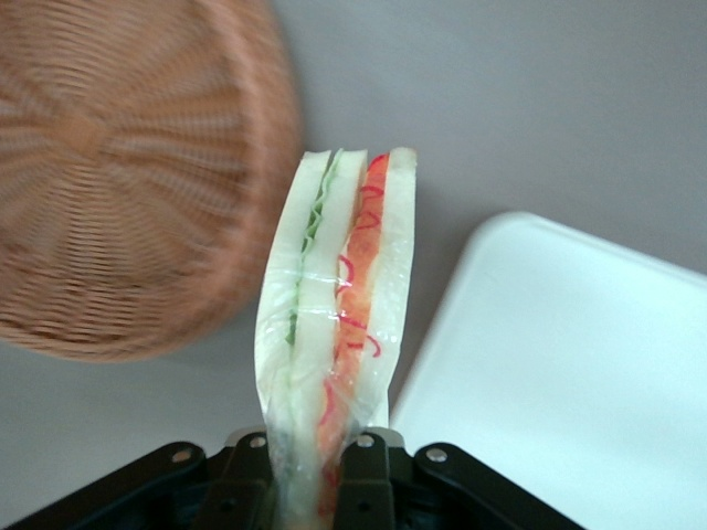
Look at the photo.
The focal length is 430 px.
Point (164, 288) lies at roughly 30.6cm from the camera.
With point (148, 473) set to zero depth, point (235, 197) sits at 18.3cm.
From where the picture was taken, point (281, 419) is about 11.6cm away.
The distance from point (123, 46) to point (148, 473) is 26.1cm.
Comparing point (123, 46) with point (169, 404), the object at greater depth is point (169, 404).
In this image, the depth of point (179, 256) is roughly 30.2cm.
Taking depth into account, point (179, 256) and point (281, 419) are 22.0cm apart.
